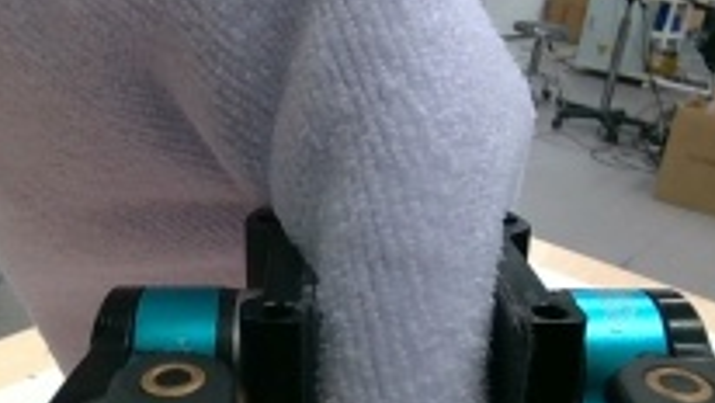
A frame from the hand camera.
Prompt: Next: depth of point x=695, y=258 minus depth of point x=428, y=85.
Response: ~231.3 cm

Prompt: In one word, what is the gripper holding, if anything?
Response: Cloth

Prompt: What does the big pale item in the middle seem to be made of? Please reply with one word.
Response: Fabric

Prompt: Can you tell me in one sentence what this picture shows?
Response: A black gripper with teal cylindrical parts is pinching a pale, ribbed fabric, with a cluttered room with a grey floor behind it.

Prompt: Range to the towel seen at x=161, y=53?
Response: ~9.1 cm

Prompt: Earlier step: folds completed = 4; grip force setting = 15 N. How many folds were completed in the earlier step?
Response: 4 folds were completed.

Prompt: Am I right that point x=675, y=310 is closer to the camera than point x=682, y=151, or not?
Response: yes

